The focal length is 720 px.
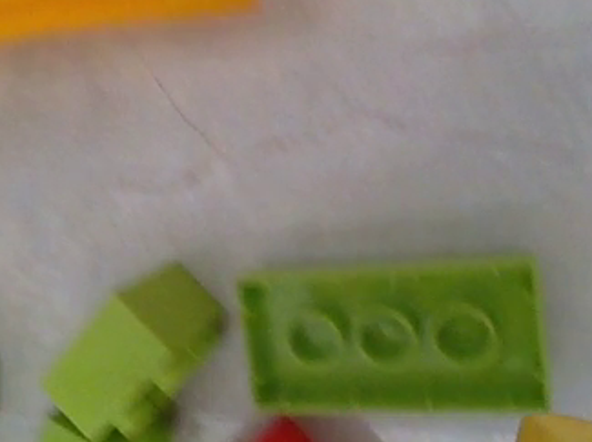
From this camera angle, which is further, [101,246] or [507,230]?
[101,246]

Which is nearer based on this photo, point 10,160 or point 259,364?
point 259,364

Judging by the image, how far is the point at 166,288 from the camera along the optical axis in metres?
0.168

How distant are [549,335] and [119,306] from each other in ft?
0.302

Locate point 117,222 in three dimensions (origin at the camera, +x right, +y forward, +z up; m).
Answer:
(-0.047, 0.184, 0.000)

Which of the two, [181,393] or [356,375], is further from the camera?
[181,393]

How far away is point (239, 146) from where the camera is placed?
17.1 centimetres

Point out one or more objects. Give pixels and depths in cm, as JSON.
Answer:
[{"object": "flat green plate", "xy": [396, 333], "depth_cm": 15.8}]

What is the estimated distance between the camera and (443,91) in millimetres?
156

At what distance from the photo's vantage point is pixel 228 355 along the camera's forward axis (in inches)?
7.14

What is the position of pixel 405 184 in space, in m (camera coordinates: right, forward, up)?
(0.024, 0.162, 0.008)

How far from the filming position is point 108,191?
18.3 centimetres

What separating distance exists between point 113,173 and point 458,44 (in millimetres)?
90

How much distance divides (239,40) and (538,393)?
0.329 feet

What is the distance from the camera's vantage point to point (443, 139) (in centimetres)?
15.8

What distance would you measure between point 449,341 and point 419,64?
0.059 m

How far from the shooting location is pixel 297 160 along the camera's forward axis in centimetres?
16.8

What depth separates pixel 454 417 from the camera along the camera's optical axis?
0.168 metres
